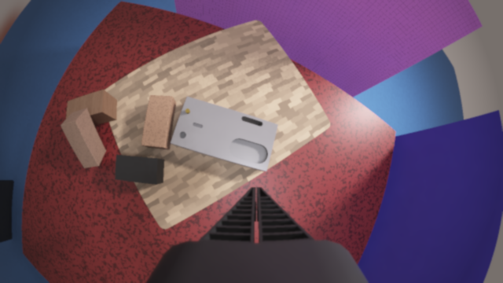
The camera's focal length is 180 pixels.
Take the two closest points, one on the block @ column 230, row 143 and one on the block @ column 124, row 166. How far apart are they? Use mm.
33
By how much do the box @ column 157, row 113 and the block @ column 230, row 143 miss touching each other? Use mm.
8
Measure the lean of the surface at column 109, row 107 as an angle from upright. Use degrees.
0
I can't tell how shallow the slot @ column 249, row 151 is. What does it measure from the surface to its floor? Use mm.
9
